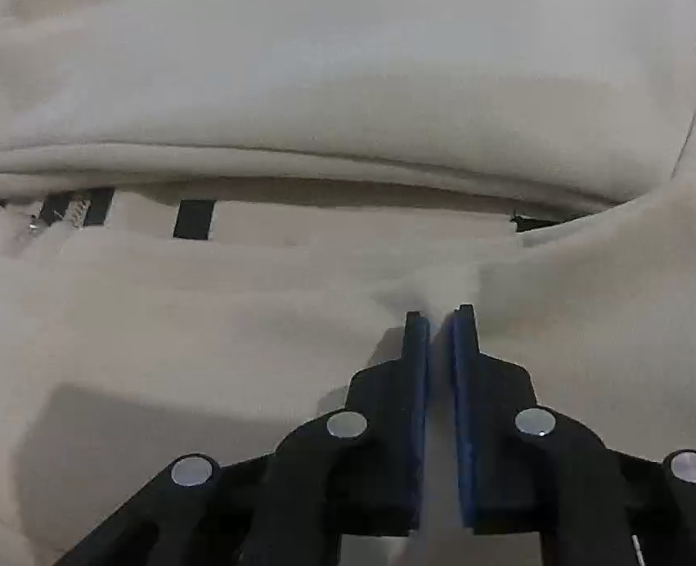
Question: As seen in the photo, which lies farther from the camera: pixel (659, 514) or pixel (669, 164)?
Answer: Pixel (669, 164).

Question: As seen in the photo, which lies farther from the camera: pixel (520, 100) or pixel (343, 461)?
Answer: Pixel (520, 100).

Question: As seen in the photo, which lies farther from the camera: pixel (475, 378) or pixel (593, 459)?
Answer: Pixel (475, 378).

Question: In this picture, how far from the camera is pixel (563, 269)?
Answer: Approx. 112 mm.

